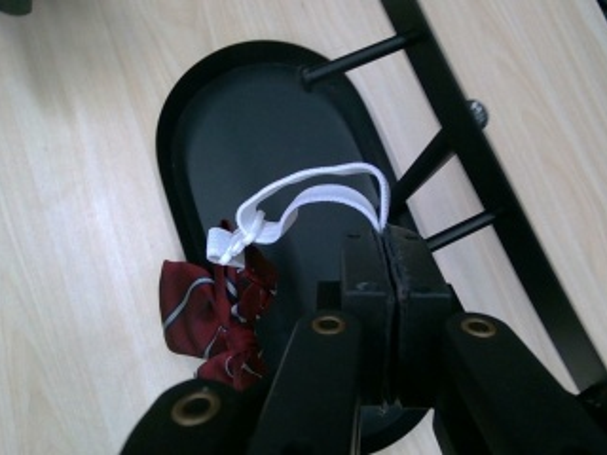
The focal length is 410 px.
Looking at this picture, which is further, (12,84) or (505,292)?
(12,84)

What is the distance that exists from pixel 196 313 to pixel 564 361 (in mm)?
213

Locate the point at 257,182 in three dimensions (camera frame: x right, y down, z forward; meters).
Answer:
(-0.035, -0.034, 0.320)

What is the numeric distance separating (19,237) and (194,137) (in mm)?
144

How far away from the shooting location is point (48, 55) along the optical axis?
0.339 m

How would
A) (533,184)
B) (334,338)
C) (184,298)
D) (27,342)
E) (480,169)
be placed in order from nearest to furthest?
1. (334,338)
2. (480,169)
3. (184,298)
4. (27,342)
5. (533,184)

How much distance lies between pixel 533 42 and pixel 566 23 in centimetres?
3.9

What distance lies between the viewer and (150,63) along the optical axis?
33.9 cm

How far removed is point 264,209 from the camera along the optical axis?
1.039 ft

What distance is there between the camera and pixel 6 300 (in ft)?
1.004

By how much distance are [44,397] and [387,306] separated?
30.8cm

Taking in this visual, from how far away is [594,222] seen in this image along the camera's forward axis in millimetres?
320

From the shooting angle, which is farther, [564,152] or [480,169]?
[564,152]

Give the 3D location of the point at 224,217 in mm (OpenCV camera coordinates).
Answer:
(-58, -8, 313)

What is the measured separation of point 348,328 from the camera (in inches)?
2.74

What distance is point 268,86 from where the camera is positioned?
334mm

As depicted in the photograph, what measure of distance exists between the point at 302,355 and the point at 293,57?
29.9cm

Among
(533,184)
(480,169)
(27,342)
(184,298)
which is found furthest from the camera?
(533,184)

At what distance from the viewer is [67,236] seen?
31.4 cm

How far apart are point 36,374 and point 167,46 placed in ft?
0.859

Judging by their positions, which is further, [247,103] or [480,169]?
[247,103]

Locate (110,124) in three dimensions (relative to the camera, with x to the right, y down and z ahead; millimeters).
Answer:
(-147, -80, 329)

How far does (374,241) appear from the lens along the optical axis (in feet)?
0.338
